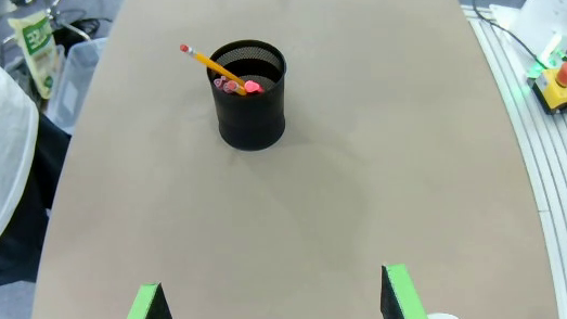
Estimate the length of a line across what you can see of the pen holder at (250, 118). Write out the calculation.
Physical span ≈ 12.6 cm
Opposite edges: (246, 40), (246, 150)
Span in pixels = 150 - 40 = 110 px
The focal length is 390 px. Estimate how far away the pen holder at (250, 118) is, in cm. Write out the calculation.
Depth = focal length * physical span / span in pixels = 390 * 12.6 / 110 = 44.7 cm
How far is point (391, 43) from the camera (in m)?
0.544
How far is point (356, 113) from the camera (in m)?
0.485
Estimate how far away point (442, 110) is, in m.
0.484
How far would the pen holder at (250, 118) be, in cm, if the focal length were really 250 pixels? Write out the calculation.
Depth = focal length * physical span / span in pixels = 250 * 12.6 / 110 = 28.6 cm
